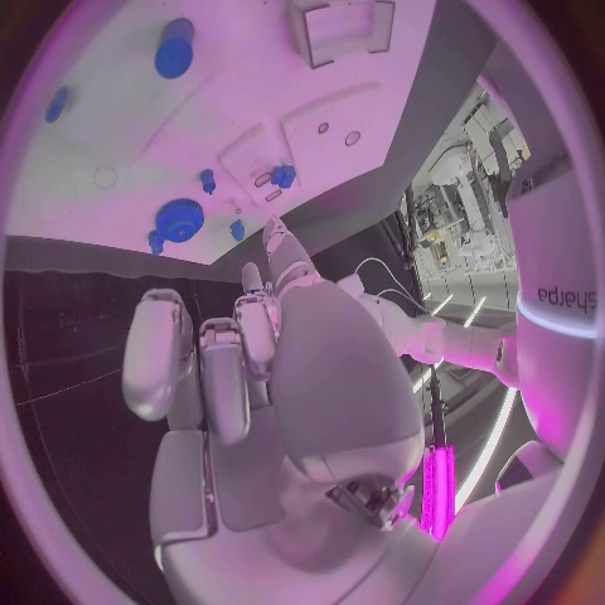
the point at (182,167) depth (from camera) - 0.122 metres
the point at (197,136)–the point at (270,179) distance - 0.104 metres
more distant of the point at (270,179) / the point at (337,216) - the point at (337,216)
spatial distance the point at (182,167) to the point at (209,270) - 0.264 metres
